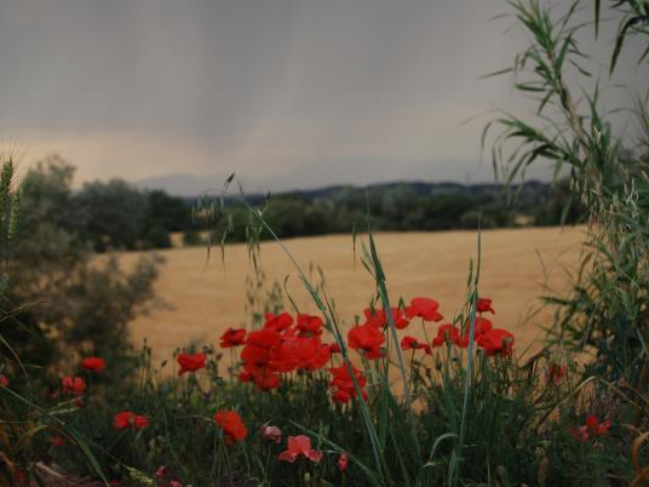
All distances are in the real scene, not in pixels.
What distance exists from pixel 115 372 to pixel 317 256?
12.7 metres

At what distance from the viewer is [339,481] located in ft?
8.76

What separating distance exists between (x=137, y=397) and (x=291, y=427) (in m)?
1.35

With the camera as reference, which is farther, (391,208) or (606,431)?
(391,208)

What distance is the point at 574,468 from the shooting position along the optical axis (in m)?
2.46

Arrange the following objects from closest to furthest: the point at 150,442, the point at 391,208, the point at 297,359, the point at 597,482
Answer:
the point at 597,482, the point at 297,359, the point at 150,442, the point at 391,208

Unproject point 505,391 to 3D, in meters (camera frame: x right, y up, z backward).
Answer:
(0.73, -0.60, -2.86)

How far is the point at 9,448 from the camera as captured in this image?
209cm

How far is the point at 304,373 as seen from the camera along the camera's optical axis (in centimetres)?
335

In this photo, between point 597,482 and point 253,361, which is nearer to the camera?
point 597,482

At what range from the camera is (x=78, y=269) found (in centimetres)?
876

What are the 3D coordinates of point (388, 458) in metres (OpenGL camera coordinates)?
(0.23, -0.77, -2.51)

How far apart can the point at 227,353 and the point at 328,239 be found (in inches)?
622

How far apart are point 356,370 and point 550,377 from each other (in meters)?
0.80

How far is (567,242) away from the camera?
1757 cm

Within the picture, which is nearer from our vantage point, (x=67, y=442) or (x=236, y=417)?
(x=236, y=417)

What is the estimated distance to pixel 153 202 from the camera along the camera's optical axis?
2643 cm

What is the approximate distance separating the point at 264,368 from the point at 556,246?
15713 mm

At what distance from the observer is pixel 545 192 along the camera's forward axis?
4.73m

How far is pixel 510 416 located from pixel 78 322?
6.77 meters

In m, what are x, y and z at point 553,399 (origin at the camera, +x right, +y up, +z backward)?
(0.96, -0.65, -2.96)

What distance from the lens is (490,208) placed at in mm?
24475

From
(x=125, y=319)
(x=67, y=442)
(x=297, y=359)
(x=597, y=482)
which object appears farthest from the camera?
(x=125, y=319)
